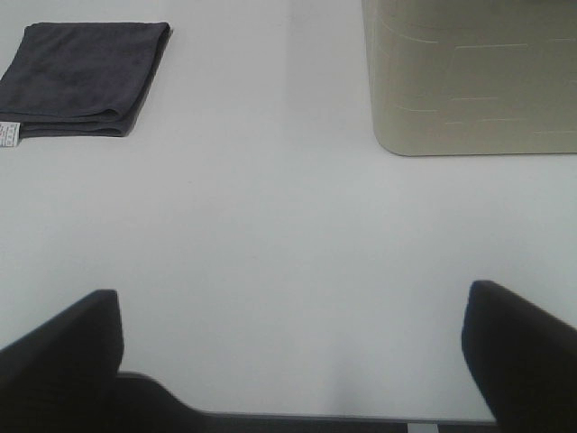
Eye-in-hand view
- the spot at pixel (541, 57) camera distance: 30 centimetres
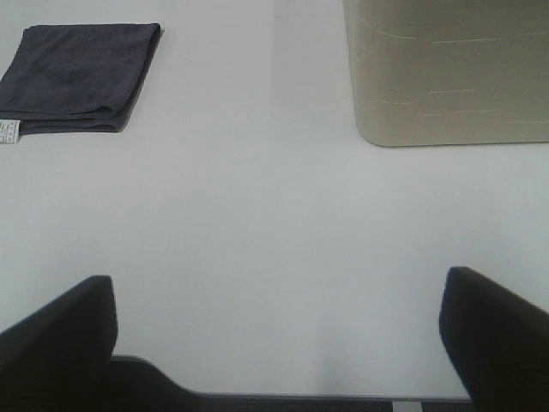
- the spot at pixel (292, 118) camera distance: 45 centimetres
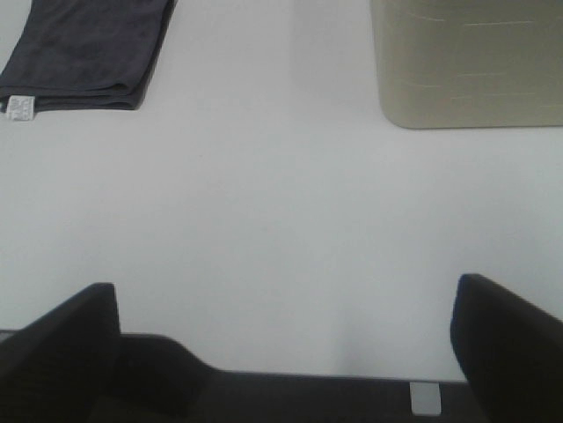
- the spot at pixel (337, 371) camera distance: 32 centimetres
